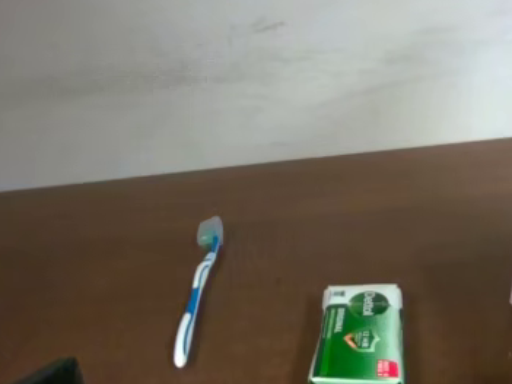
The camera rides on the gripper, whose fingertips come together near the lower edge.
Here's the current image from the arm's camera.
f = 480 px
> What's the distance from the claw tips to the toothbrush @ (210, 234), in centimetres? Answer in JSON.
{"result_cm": 38.2}
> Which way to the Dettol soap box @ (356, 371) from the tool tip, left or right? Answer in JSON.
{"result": "right"}
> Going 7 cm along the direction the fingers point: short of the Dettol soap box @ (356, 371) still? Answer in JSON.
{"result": true}
